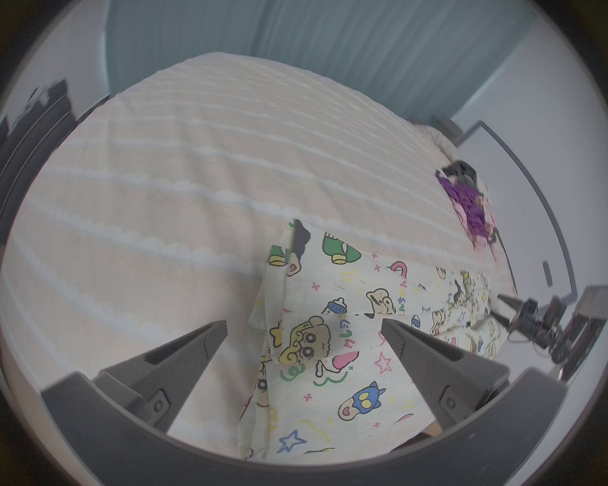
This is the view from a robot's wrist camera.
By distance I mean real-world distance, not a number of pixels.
The Euclidean distance from point (225, 306) to point (154, 203) measures 0.14 m.
The Euclidean distance from point (166, 258) to point (308, 92) measures 0.63 m.
The Euclidean distance from point (357, 148) to point (214, 237) measures 0.36 m.
In camera coordinates, point (166, 258) has a depth of 0.13 m.
The camera sees point (214, 237) at a depth of 0.15 m.
Of point (308, 92) and point (154, 203), the one with the larger depth is point (308, 92).
Point (225, 306) has a depth from the camera of 0.13 m.
